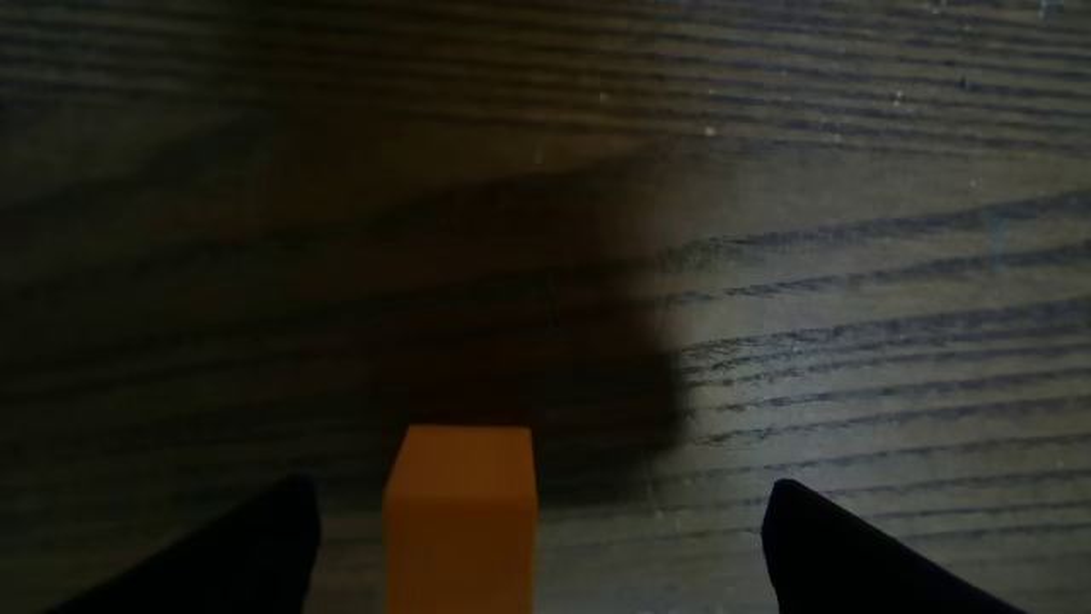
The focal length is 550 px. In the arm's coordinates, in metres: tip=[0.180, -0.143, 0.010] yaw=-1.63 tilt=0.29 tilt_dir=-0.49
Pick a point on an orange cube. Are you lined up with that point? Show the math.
Orange cube: pixel (462, 514)
Spot straight below the gripper: (534, 513)
Error right in the image ≈ -0.011 m
Error up in the image ≈ 0.007 m
Image right, in the arm's axes = (cos(yaw), sin(yaw)) = (cos(-1.63), sin(-1.63)) = (-0.059, -0.998)
Image up, in the arm's axes = (-sin(yaw), cos(yaw)) = (0.998, -0.059)
Move = error right × image right + error up × image up = -0.011 × (-0.059, -0.998) + 0.007 × (0.998, -0.059) = (0.008, 0.011) m
Target = tip + move = (0.180, -0.143) + (0.008, 0.011) = (0.188, -0.132) m
Length of the move = √(0.008² + 0.011²) = 0.014 m
Lined up (within 0.02 m)? 0.014 < 0.02, so yes
